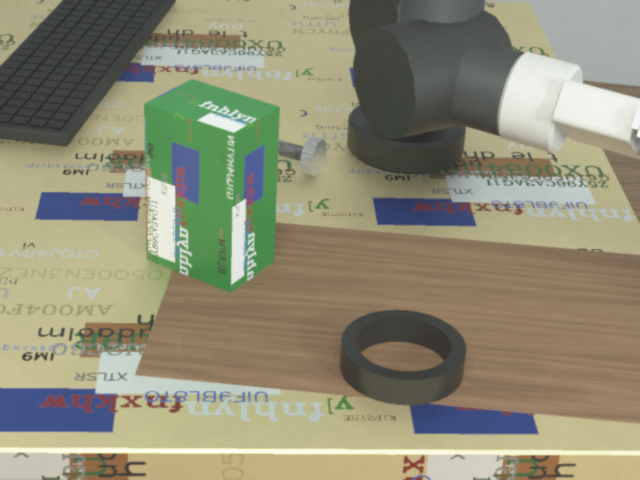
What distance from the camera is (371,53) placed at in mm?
1179

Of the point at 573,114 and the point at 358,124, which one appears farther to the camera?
the point at 358,124

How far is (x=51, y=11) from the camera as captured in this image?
179.8 cm

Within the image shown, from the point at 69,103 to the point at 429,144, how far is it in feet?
1.274

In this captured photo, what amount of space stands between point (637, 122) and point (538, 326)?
8.76 inches

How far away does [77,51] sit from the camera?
1648mm

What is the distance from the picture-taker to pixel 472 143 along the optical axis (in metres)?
1.526

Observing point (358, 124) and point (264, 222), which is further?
point (358, 124)

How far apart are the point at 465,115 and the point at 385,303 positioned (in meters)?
0.185

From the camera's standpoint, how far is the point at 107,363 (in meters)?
1.145

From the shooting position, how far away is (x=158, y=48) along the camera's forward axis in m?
1.711

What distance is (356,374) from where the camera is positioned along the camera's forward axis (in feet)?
3.679

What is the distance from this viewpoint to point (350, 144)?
4.865ft

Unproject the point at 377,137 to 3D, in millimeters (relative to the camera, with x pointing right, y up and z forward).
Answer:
(58, 103, 1448)

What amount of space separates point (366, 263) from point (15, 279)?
1.021 ft

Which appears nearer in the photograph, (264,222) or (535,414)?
(535,414)

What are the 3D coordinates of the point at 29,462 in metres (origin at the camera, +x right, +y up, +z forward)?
(-0.213, -0.163, 1.052)
